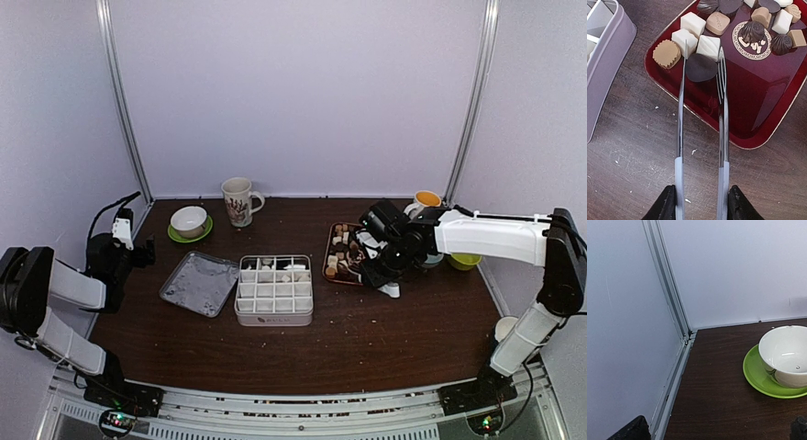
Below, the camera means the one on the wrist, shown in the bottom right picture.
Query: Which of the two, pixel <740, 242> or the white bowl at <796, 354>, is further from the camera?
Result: Pixel <740, 242>.
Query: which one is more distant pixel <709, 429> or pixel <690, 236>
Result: Pixel <690, 236>.
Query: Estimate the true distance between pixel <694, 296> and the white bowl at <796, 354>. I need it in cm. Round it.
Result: About 31 centimeters.
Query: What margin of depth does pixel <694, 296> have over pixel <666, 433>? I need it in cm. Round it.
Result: About 24 centimeters.
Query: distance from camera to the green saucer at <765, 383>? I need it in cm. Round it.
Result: About 25 centimeters.
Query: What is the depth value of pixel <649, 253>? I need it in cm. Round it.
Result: About 39 centimeters.
